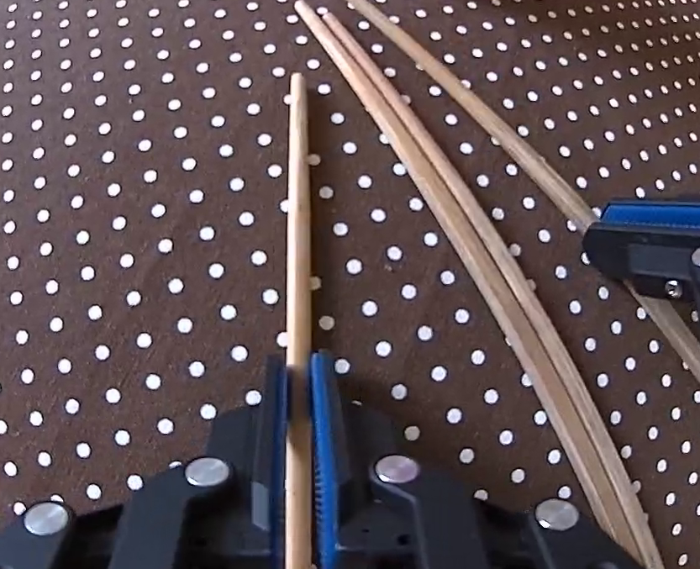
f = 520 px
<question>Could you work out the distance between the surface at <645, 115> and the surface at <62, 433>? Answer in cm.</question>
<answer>My estimate is 22.3 cm.</answer>
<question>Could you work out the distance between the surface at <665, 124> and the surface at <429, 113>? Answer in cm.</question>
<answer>My estimate is 10.1 cm.</answer>
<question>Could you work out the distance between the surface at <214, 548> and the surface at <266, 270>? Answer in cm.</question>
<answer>My estimate is 8.3 cm.</answer>
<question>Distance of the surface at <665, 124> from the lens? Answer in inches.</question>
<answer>Somewhere near 6.7 in.</answer>
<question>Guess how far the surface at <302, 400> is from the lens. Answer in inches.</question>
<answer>About 4.8 in from the camera.</answer>
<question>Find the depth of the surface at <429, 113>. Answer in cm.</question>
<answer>That's 15.7 cm.</answer>
